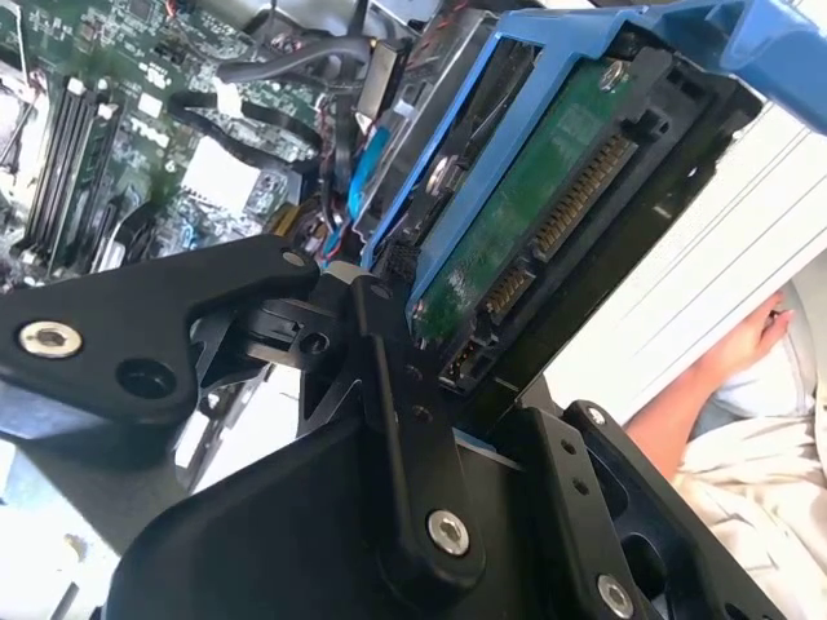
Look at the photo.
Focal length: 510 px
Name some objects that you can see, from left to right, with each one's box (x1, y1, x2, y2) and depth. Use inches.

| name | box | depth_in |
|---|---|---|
| green motherboard | [0, 0, 324, 254] | 12.8 |
| black cable | [168, 92, 323, 174] | 9.1 |
| black cable | [320, 163, 337, 234] | 11.6 |
| black cable | [333, 0, 370, 194] | 9.9 |
| blue cable | [348, 127, 390, 221] | 11.0 |

